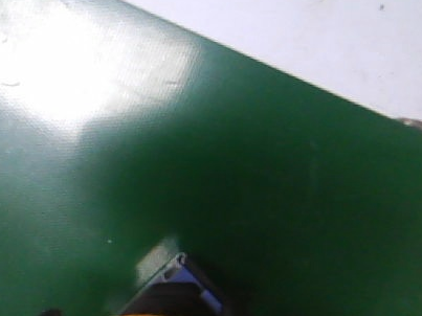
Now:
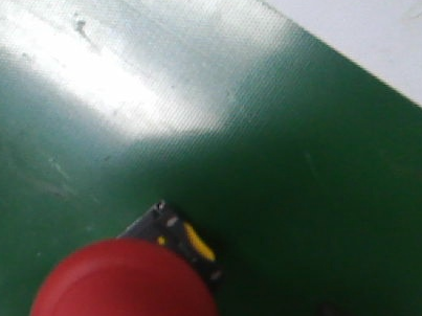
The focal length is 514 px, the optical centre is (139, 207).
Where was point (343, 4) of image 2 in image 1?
[250, 1]
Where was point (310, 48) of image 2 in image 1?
[223, 60]
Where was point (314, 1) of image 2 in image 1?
[221, 2]
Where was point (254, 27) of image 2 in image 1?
[164, 48]
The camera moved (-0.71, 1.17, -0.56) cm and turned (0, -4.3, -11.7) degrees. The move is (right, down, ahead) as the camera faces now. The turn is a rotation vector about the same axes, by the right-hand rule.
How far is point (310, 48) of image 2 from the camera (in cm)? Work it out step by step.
Match in image 1: (223, 60)
Lens distortion: small
Corrected for the turn = (223, 60) rotated by (0, 4.3, 11.7) degrees = (292, 82)
Shift in y = 82 - 48 = 34 px
Pixels from centre = 82 - 207 = -125 px
Depth = (focal length * move down - pixels from centre * move ahead) / shift = (514 * 1.17 - (-125) * (-0.56)) / 34 = (601.38 - 70) / 34 = 531.38 / 34 = 15.6 cm
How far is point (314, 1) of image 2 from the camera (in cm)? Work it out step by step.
Match in image 1: (221, 2)
Lens distortion: small
Corrected for the turn = (221, 2) rotated by (0, 4.3, 11.7) degrees = (302, 24)
Shift in y = 24 - 1 = 23 px
Pixels from centre = 24 - 207 = -183 px
Depth = (focal length * move down - pixels from centre * move ahead) / shift = (514 * 1.17 - (-183) * (-0.56)) / 23 = (601.38 - 102.48) / 23 = 498.9 / 23 = 21.7 cm
